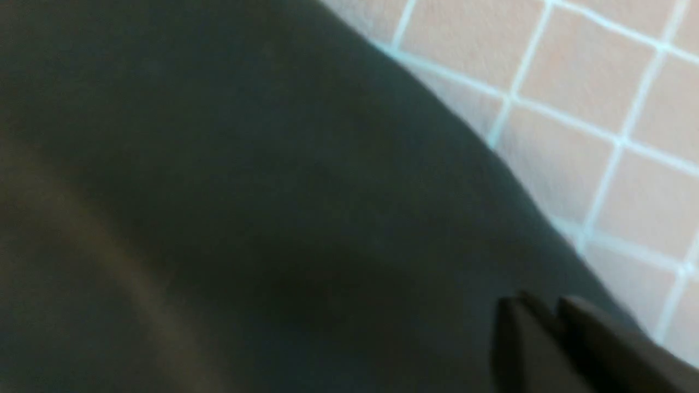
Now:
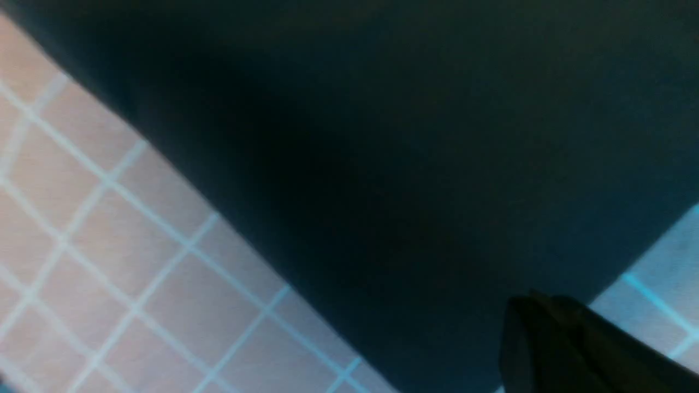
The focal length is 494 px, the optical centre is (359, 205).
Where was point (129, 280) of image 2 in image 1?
out of view
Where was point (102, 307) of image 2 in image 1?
out of view
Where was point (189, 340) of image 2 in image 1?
out of view
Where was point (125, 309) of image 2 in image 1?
out of view
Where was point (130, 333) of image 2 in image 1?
out of view
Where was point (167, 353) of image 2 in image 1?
out of view
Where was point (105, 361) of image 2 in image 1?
out of view
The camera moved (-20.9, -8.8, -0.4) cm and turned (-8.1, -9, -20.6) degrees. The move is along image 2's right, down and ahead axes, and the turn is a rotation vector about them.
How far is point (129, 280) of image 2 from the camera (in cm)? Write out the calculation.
In image 1: out of view, so can't triangulate
Depth ≈ 24.9 cm
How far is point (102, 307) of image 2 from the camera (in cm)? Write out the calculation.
In image 1: out of view, so can't triangulate
Depth ≈ 25.4 cm
